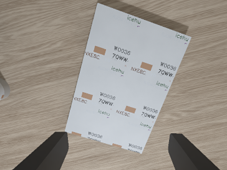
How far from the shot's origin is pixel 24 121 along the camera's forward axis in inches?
12.08

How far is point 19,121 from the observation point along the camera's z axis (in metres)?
0.307

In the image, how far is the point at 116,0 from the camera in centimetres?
25.8

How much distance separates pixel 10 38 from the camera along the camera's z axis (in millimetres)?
277

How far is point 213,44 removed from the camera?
262 mm

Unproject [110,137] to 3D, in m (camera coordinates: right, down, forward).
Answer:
(-0.004, 0.101, 0.276)

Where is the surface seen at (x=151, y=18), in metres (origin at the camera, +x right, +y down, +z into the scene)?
(0.065, -0.109, 0.260)

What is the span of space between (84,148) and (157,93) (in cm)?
19.2

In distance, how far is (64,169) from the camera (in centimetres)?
32.5

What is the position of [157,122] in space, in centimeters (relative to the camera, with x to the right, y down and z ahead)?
(9.0, 7.6, 29.4)

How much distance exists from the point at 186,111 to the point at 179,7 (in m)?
0.185

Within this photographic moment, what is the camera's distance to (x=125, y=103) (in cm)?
26.2

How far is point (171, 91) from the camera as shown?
281 millimetres

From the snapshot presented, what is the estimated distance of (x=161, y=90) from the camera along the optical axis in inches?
10.03
